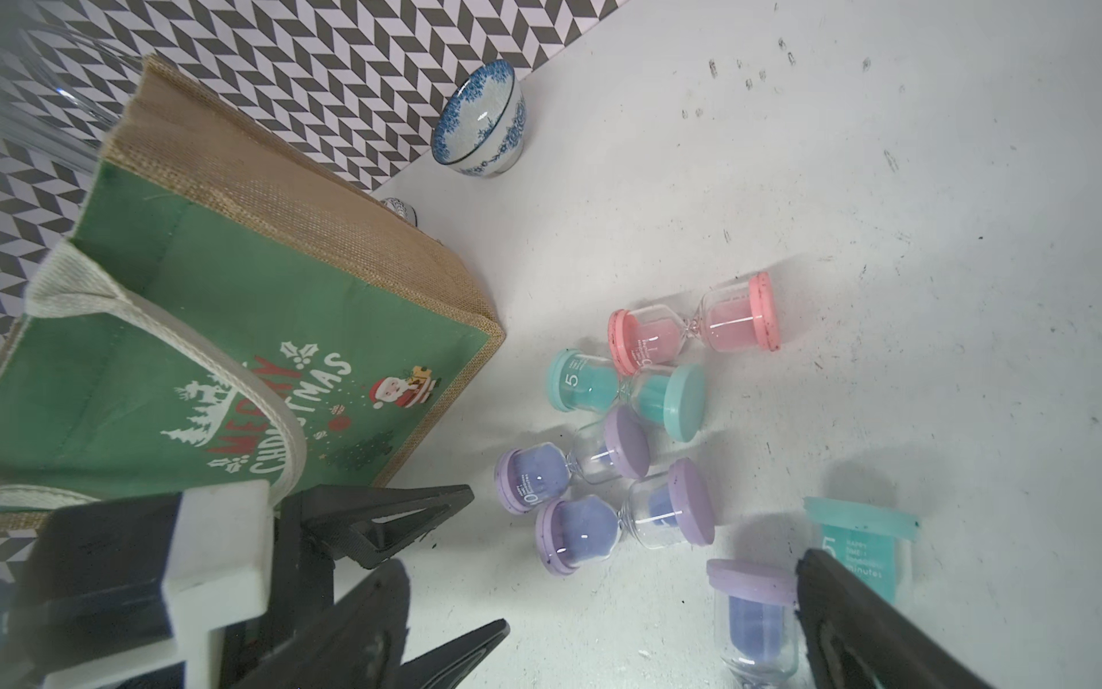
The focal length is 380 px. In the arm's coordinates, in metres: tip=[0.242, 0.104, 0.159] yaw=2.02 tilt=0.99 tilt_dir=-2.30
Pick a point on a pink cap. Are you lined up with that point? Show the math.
Pink cap: at (767, 331)
Spot straight below the gripper: (709, 562)
Offset right in the picture ≈ 0.047 m
Offset up in the picture ≈ 0.109 m
Picture right, in the arm's axes = (cos(yaw), sin(yaw)) = (cos(2.02), sin(2.02)) = (-0.434, 0.901)
Picture up, in the arm's axes = (-sin(yaw), cos(yaw)) = (-0.901, -0.434)
Move = offset right * picture right + offset up * picture up = 0.047 * (-0.434, 0.901) + 0.109 * (-0.901, -0.434) = (-0.119, -0.005) m
Goal = tip + move = (0.242, 0.104) + (-0.119, -0.005) = (0.123, 0.099) m
Length of the move = sqrt((-0.119)^2 + (-0.005)^2) = 0.119 m
Lined up (within 0.02 m)? 0.119 >= 0.02, so no
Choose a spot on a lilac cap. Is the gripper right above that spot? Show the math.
Lilac cap: at (690, 500)
Spot straight below the gripper: (709, 562)
Offset right in the picture ≈ -0.003 m
Offset up in the picture ≈ 0.027 m
Picture right, in the arm's axes = (cos(yaw), sin(yaw)) = (cos(2.02), sin(2.02)) = (-0.434, 0.901)
Picture up, in the arm's axes = (-sin(yaw), cos(yaw)) = (-0.901, -0.434)
Move = offset right * picture right + offset up * picture up = -0.003 * (-0.434, 0.901) + 0.027 * (-0.901, -0.434) = (-0.023, -0.014) m
Goal = tip + move = (0.242, 0.104) + (-0.023, -0.014) = (0.219, 0.090) m
Length of the move = sqrt((-0.023)^2 + (-0.014)^2) = 0.027 m
Lined up (within 0.02 m)? 0.027 >= 0.02, so no
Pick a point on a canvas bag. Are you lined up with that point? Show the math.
Canvas bag: at (250, 331)
Spot straight below the gripper: (709, 562)
Offset right in the picture ≈ -0.235 m
Offset up in the picture ≈ 0.120 m
Picture right, in the arm's axes = (cos(yaw), sin(yaw)) = (cos(2.02), sin(2.02)) = (-0.434, 0.901)
Picture up, in the arm's axes = (-sin(yaw), cos(yaw)) = (-0.901, -0.434)
Move = offset right * picture right + offset up * picture up = -0.235 * (-0.434, 0.901) + 0.120 * (-0.901, -0.434) = (-0.006, -0.264) m
Goal = tip + move = (0.242, 0.104) + (-0.006, -0.264) = (0.236, -0.160) m
Length of the move = sqrt((-0.006)^2 + (-0.264)^2) = 0.264 m
Lined up (within 0.02 m)? 0.264 >= 0.02, so no
